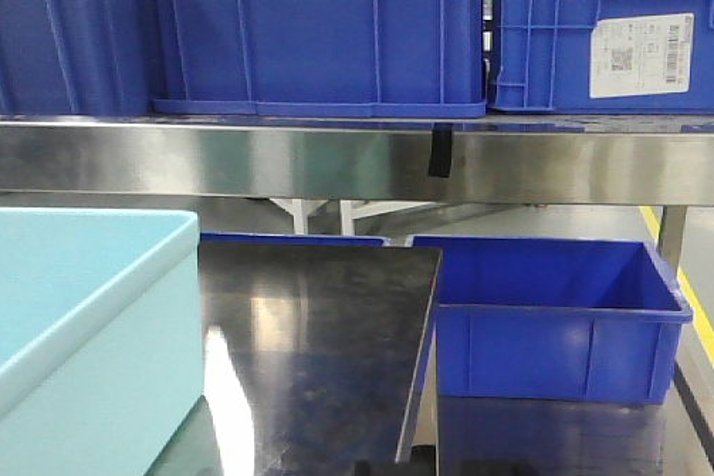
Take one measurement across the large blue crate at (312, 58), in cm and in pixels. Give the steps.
Actual span ~ 31.8 cm
Edge pixels: (165, 58), (480, 58)
Span in the image = 480 - 165 = 315 px
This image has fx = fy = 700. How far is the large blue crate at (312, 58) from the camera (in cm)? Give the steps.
Depth = focal length * actual span / span in the image = 700 * 31.8 / 315 = 70.7 cm
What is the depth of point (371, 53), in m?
0.702
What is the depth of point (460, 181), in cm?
56.4
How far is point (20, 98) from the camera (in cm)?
64.4
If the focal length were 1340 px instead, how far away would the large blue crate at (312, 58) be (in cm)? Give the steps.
Depth = focal length * actual span / span in the image = 1340 * 31.8 / 315 = 135.3 cm
